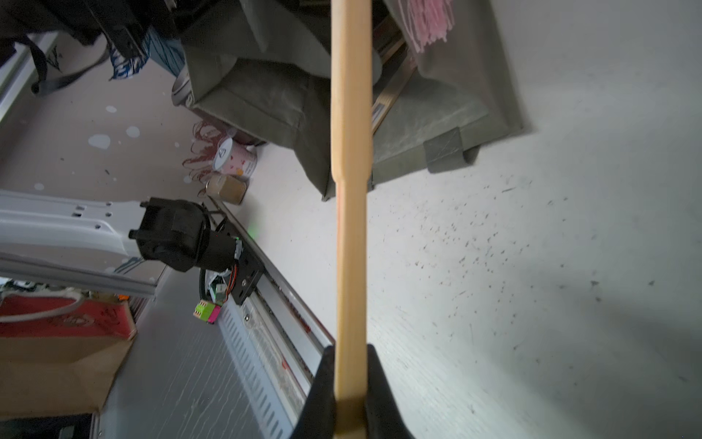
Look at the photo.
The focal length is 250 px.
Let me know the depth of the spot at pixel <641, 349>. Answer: roughly 5.6 in
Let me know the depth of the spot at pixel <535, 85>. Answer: roughly 9.3 in
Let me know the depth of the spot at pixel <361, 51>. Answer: roughly 2.7 in
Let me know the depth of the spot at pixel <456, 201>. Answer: roughly 9.6 in
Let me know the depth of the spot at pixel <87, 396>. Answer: roughly 22.8 in
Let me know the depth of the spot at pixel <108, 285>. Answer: roughly 23.6 in
